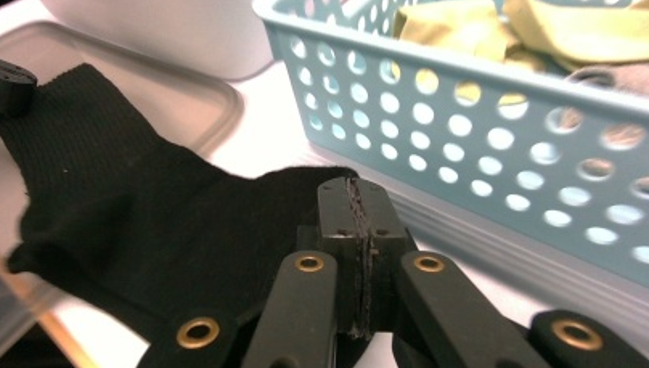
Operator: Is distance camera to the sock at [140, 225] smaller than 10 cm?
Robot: No.
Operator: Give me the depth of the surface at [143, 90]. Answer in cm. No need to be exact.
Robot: 27 cm.
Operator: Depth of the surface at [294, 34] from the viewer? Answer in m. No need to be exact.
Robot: 0.15 m.
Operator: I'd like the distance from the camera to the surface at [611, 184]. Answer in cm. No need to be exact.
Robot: 11 cm.
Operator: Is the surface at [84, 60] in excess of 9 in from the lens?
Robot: Yes.
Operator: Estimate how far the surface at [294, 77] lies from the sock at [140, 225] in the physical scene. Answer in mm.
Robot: 106 mm.
